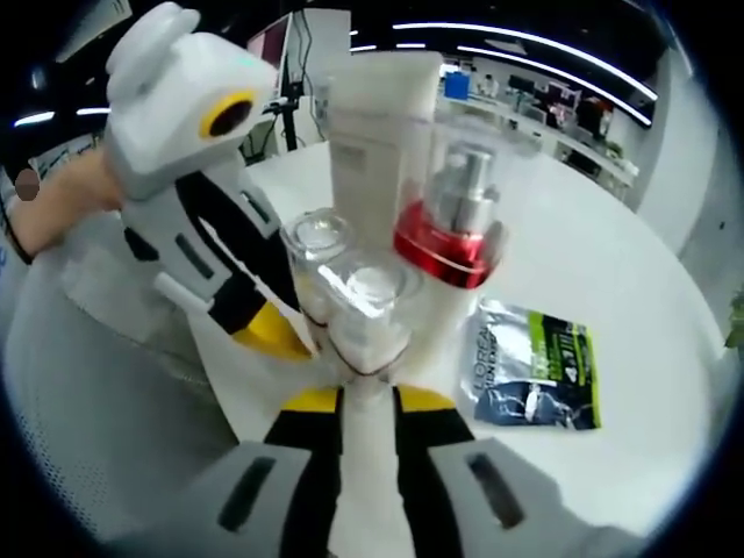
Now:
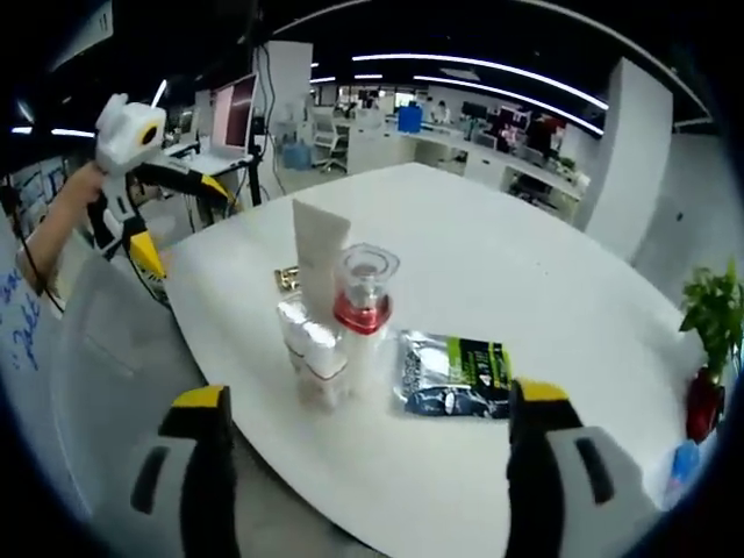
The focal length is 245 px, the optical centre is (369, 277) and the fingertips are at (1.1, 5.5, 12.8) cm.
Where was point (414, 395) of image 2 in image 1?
[488, 392]
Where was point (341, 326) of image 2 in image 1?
[408, 268]
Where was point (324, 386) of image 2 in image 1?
[362, 382]
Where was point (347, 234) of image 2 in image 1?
[428, 89]
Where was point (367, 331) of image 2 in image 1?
[466, 282]
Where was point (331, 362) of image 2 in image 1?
[379, 344]
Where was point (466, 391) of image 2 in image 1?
[550, 389]
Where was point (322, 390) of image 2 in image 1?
[357, 388]
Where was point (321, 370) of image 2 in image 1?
[357, 357]
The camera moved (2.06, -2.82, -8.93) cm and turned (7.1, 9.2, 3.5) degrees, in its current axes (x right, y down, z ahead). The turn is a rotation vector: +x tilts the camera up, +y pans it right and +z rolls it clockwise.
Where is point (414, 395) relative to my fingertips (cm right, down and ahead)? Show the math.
Same point in image 1: (488, 392)
Lens distortion: too large to triangulate
Estimated depth ≈ 24.4 cm
Right of the camera ≈ 4.9 cm
Down from the camera ≈ 12.9 cm
Offset = (right, down, depth) - fingertips = (4.9, 12.9, 24.4) - (1.1, 5.5, 12.8) = (3.8, 7.4, 11.6) cm
Between the fingers? no
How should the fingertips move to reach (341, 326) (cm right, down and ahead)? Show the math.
Same point in image 1: (408, 268)
Lens distortion: small
Without the rotation = (408, 268) rotated by (-7.1, -9.2, -3.5) degrees = (369, 297)
Parallax in y = 297 - 326 = -29 px
Pixels from centre = 297 - 277 = 20 px
Depth = (focal length · move down - pixels from centre · move ahead) / parallax = (245 · (-2.82) - 20 · (-8.93)) / (-29) = (-690.9 - (-178.6)) / (-29) = -512.3 / (-29) = 17.7 cm
Right of the camera = (x - centre x) · depth / focal length = (341 - 369) · 17.7 / 245 = -2.0 cm
Down from the camera = (y - centre y) · depth / focal length = (326 - 277) · 17.7 / 245 = 3.5 cm
Offset = (right, down, depth) - fingertips = (-2.0, 3.5, 17.7) - (1.1, 5.5, 12.8) = (-3.1, -2.0, 4.9) cm
Between the fingers? no
